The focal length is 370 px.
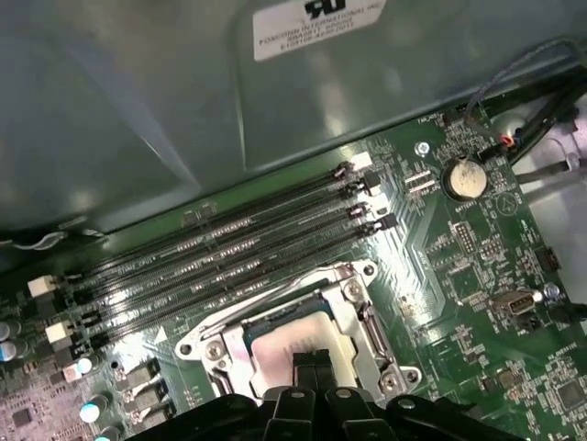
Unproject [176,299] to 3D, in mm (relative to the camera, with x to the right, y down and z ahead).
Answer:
(-53, 35, 169)

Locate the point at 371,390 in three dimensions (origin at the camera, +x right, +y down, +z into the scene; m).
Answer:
(0.037, 0.077, 0.167)

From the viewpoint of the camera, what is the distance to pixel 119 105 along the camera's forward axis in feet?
0.251

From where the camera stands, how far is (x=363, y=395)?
4.39 inches

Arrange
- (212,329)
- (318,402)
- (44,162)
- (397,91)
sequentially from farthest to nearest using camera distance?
(212,329), (397,91), (318,402), (44,162)

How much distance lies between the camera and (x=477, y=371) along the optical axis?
0.594ft

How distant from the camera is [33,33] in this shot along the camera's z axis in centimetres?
5.2

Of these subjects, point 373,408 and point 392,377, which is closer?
point 373,408

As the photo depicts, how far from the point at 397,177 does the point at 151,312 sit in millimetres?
137

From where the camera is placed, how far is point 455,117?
0.634 feet

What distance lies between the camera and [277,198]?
0.579 ft

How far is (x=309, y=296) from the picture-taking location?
17.1cm

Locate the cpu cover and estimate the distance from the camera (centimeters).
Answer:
(266,303), 17.1 centimeters

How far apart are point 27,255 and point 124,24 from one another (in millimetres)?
139

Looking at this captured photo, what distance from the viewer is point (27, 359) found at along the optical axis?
0.160 m

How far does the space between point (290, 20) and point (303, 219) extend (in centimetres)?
11.4

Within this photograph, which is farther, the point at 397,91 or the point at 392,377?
the point at 392,377

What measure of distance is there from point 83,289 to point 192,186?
67 millimetres
